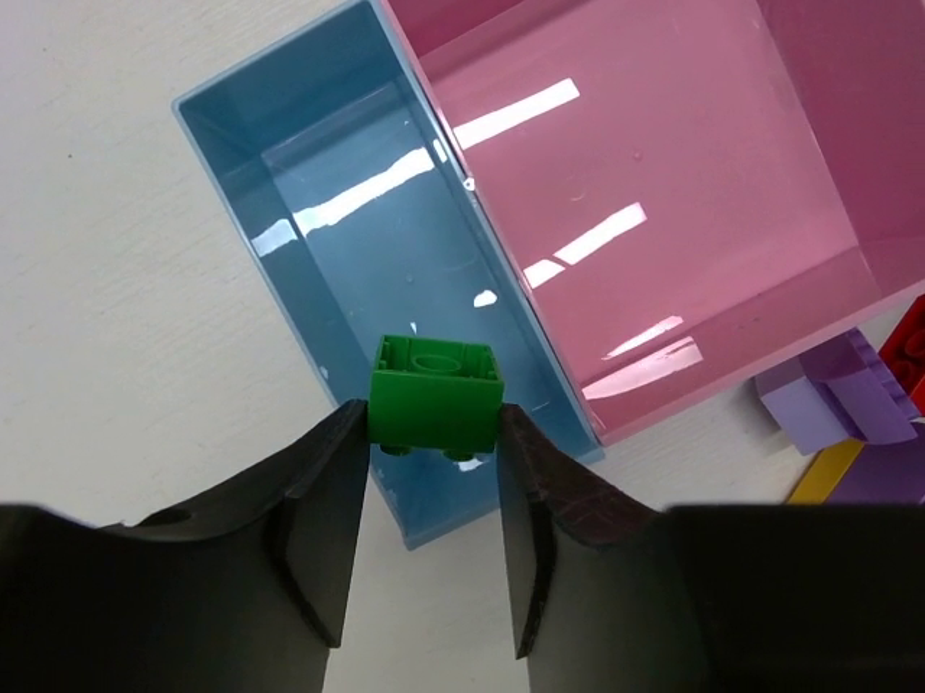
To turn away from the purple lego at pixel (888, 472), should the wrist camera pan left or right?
Left
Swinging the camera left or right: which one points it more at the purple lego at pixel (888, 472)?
Right
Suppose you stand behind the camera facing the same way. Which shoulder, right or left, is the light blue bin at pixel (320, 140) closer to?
Left
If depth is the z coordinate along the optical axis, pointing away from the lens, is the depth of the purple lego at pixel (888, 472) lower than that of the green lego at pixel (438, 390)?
No
